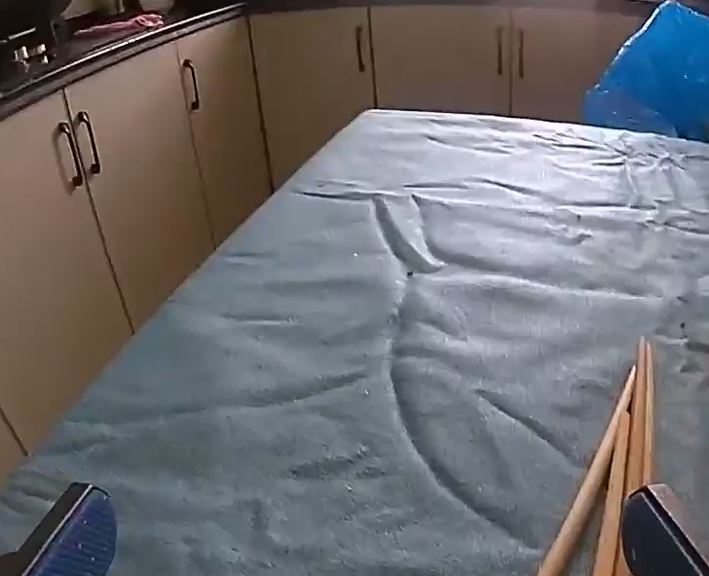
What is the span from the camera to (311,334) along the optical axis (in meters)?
0.325

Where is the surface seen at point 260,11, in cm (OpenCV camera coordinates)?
(-26.7, -78.2, 154.7)

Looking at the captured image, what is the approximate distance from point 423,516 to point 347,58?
1.519m

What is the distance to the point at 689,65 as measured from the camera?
0.735 metres

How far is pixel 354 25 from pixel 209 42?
38.7 cm

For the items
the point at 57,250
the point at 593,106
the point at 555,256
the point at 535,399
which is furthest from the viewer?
the point at 57,250

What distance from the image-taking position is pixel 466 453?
9.72 inches

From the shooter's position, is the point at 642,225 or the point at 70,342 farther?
the point at 70,342

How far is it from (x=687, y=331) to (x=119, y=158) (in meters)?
1.126

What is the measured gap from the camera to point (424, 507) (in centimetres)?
22.5

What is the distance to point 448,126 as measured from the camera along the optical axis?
0.608 metres

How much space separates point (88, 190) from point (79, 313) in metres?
0.242

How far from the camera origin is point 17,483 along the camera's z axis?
23.8 centimetres

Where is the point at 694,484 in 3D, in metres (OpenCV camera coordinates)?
(0.146, 0.083, 0.217)

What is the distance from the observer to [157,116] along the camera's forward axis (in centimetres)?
125.3

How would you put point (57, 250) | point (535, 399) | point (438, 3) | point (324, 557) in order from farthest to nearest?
point (438, 3) > point (57, 250) > point (535, 399) > point (324, 557)

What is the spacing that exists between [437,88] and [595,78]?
420mm

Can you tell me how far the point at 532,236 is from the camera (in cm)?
40.1

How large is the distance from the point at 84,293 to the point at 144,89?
459mm

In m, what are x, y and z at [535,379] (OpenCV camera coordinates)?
(0.089, 0.045, 0.282)

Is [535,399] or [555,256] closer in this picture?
[535,399]

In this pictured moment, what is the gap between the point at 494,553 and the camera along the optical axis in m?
0.204

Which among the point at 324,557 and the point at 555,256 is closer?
the point at 324,557
